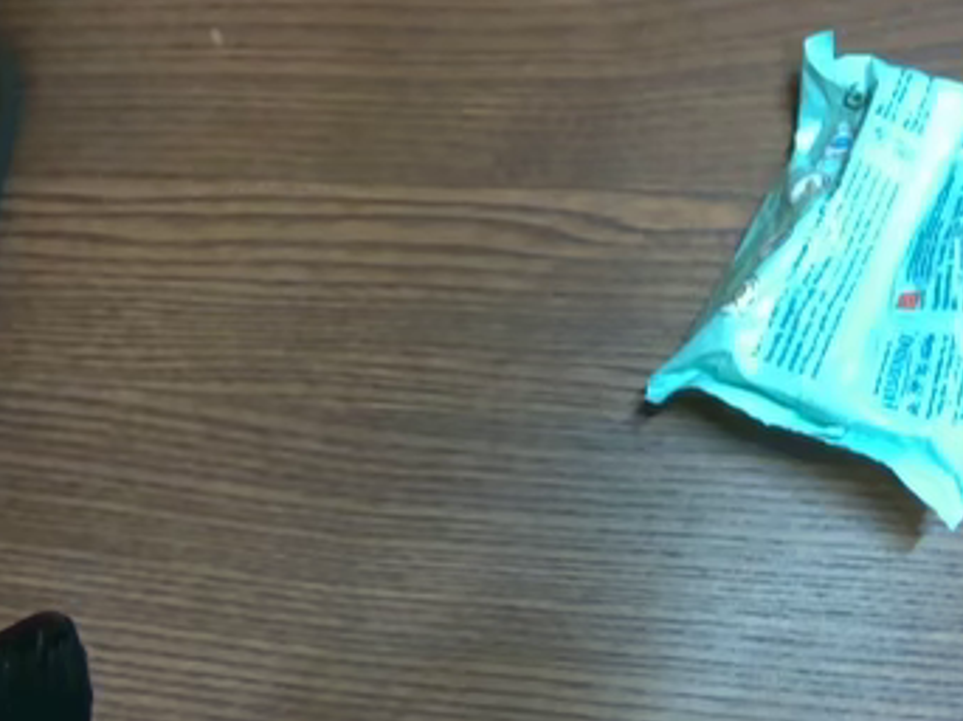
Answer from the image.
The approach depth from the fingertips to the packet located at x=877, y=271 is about 140 mm.
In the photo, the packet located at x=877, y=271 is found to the right of the gripper.
